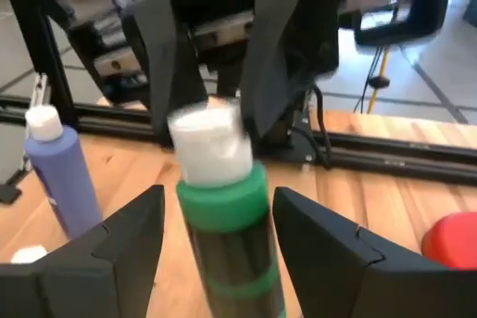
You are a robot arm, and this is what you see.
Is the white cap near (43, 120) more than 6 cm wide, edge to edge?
No

